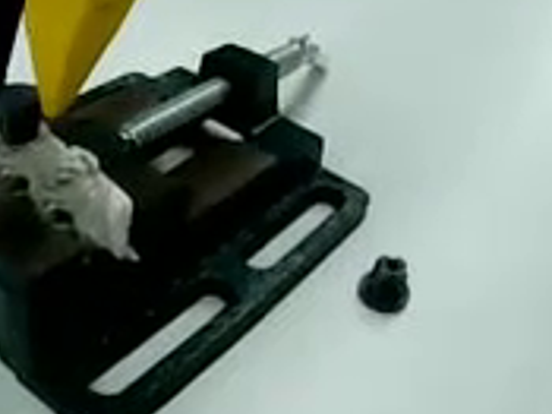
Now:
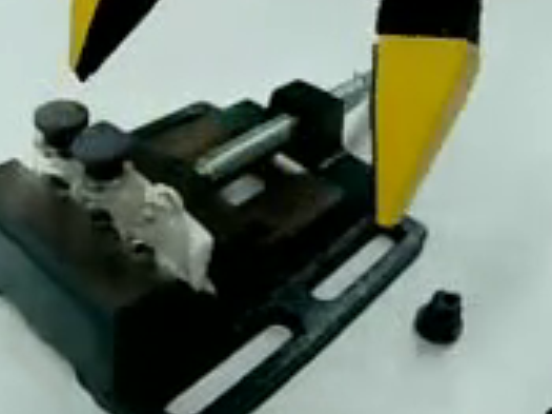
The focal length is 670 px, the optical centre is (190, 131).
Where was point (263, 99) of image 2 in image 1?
[194, 65]
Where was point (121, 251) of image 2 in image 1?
[38, 218]
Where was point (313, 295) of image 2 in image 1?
[249, 264]
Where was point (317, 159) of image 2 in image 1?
[249, 124]
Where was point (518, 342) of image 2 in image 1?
[472, 311]
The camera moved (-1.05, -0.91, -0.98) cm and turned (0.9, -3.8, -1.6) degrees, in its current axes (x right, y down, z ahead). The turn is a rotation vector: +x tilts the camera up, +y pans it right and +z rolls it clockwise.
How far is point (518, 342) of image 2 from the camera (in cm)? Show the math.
Match in image 1: (472, 311)
Lens distortion: too large to triangulate
Depth ≈ 22.4 cm
